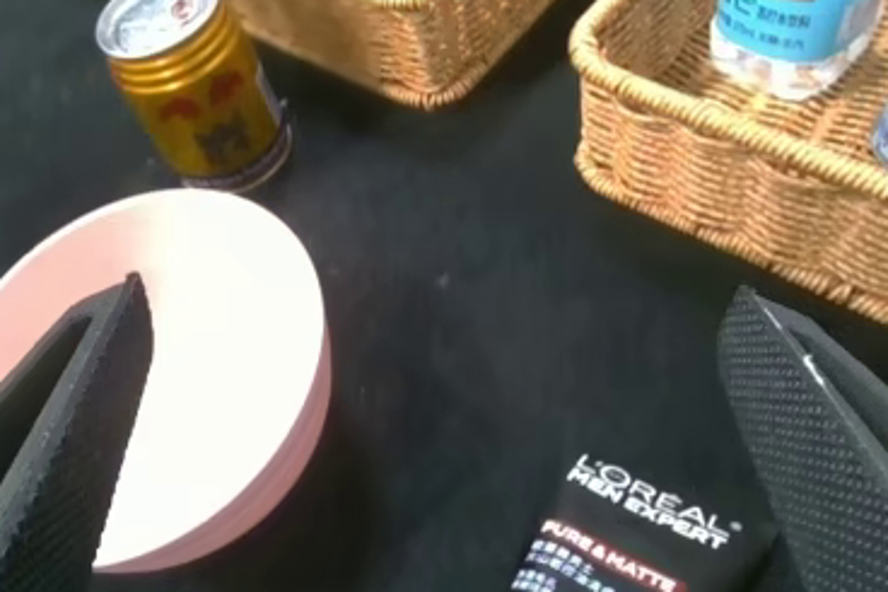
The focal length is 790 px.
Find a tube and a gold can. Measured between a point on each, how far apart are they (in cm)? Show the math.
Tube: at (640, 561), depth: about 25.0 cm
Gold can: at (174, 42), depth: about 33.7 cm
Gap in the image plane: about 26.4 cm
Depth gap = 33.7 - 25.0 = 8.7 cm
Distance = sqrt(gap in the image plane^2 + depth gap^2) = sqrt(26.4^2 + 8.7^2) = 27.8 cm
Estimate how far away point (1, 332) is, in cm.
31.0
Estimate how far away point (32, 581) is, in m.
0.086
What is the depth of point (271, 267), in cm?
30.1
